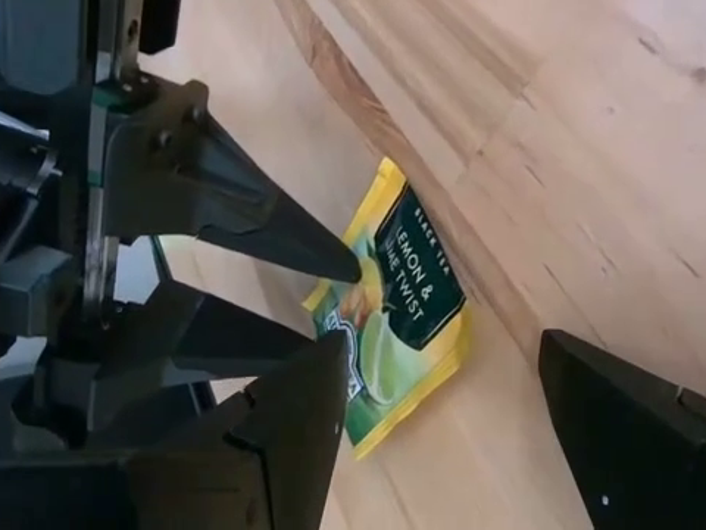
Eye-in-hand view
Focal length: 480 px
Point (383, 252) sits 14.0cm from the camera.
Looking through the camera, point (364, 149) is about 14.3cm away.
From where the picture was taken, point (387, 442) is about 15.2cm away.
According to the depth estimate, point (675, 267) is 7.5cm from the camera.
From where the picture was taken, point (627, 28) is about 7.7cm away.
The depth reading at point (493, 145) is 10.3cm.
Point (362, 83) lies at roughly 13.9cm from the camera.
